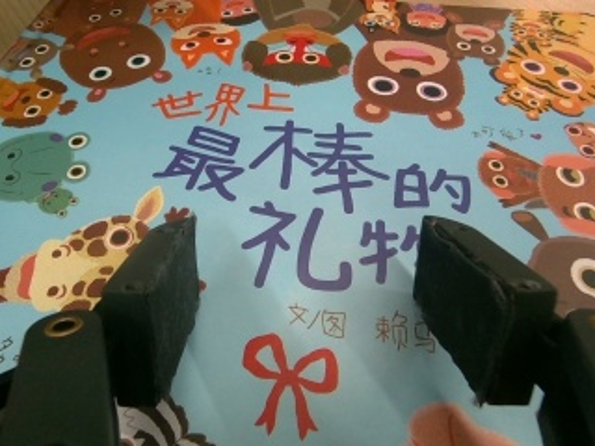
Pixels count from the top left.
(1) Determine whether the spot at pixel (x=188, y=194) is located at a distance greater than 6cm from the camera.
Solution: yes
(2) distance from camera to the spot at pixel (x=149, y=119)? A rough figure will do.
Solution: 14cm
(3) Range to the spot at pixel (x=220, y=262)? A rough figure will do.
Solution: 11cm
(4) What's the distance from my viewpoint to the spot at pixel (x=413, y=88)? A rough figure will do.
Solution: 16cm
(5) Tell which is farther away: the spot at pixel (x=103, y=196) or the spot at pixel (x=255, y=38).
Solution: the spot at pixel (x=255, y=38)
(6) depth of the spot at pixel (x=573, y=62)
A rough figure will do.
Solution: 17cm
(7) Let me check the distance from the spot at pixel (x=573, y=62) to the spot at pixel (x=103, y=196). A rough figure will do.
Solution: 19cm
